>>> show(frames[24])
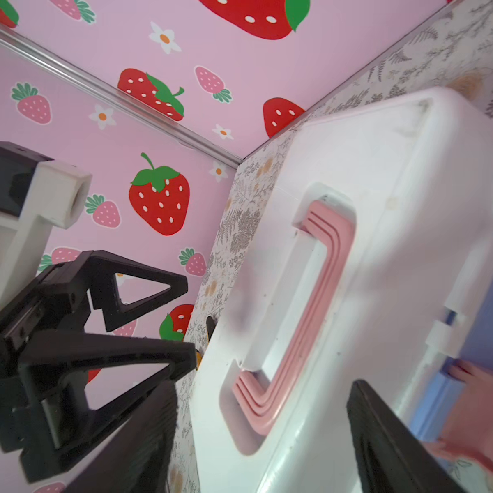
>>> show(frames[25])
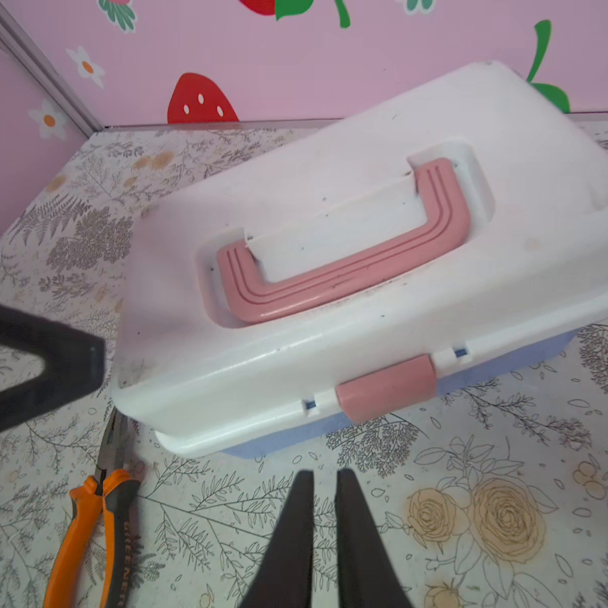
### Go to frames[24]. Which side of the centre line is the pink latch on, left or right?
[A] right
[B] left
[A]

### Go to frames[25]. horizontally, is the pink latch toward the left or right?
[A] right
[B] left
[A]

